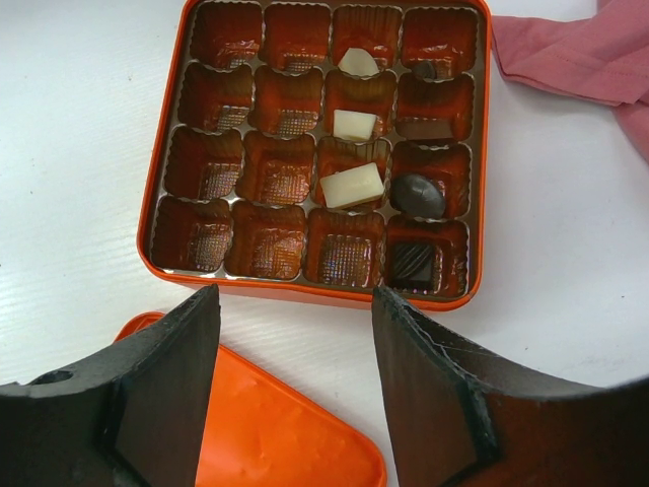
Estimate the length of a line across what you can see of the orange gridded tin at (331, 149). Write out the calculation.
Real size ≈ 18.5 cm
Edge pixels: (156, 143), (485, 156)
Size in the image = √((485 - 156)² + (156 - 143)²) = 329 px
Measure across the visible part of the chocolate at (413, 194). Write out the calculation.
Real size ≈ 3.2 cm
Edge pixels: (391, 190), (445, 201)
Size in the image = √((445 - 391)² + (201 - 190)²) = 55 px
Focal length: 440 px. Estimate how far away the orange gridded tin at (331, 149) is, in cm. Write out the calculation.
Distance = focal length · real size / size in the image = 440 · 18.5 / 329 = 24.7 cm
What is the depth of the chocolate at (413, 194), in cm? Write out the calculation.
Distance = focal length · real size / size in the image = 440 · 3.2 / 55 = 25.6 cm
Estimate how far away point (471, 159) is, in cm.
23.8
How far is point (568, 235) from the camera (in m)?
0.270
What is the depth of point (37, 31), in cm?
34.9
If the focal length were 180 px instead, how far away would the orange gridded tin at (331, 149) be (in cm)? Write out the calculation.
Distance = focal length · real size / size in the image = 180 · 18.5 / 329 = 10.1 cm
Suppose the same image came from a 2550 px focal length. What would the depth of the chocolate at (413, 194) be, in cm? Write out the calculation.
Distance = focal length · real size / size in the image = 2550 · 3.2 / 55 = 148.4 cm
